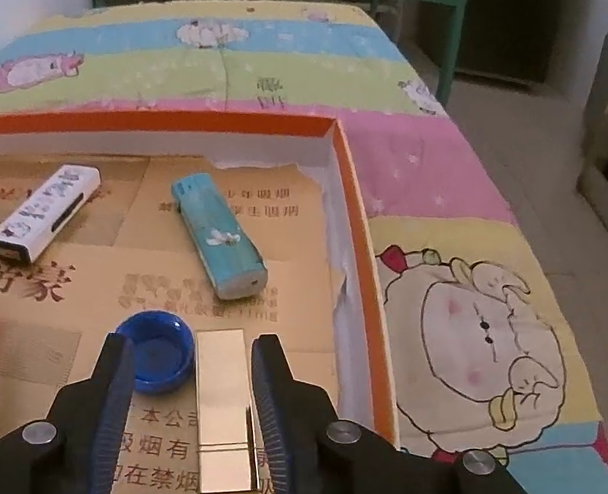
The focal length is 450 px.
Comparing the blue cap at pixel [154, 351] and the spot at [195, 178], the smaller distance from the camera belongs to the blue cap at pixel [154, 351].
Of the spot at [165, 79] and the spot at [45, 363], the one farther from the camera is the spot at [165, 79].
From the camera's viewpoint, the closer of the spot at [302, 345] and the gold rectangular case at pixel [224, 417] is the gold rectangular case at pixel [224, 417].
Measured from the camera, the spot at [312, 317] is 18.6 centimetres away.
